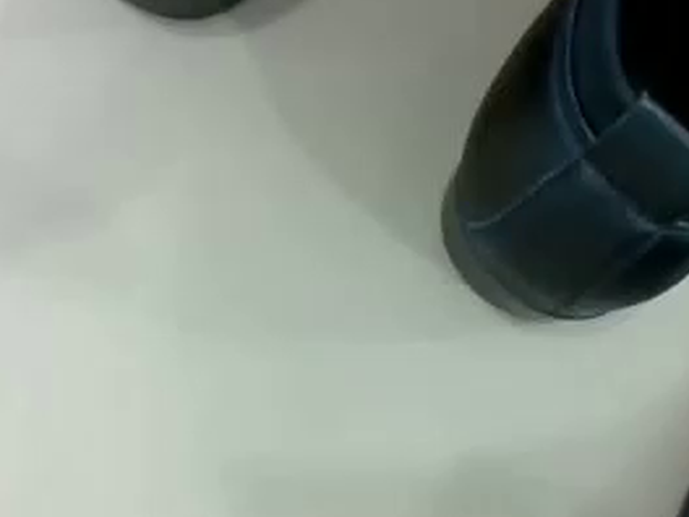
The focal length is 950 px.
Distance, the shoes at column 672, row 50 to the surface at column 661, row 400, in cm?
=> About 11.2 centimetres.
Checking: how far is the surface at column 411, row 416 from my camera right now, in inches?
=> It's about 10.5 inches away.
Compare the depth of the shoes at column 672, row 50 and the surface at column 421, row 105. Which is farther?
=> That's the surface at column 421, row 105.
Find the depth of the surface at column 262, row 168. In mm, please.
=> I'd say 275 millimetres.
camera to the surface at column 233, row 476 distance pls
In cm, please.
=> It's 25.7 centimetres away.
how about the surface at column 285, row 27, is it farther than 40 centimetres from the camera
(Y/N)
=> N.
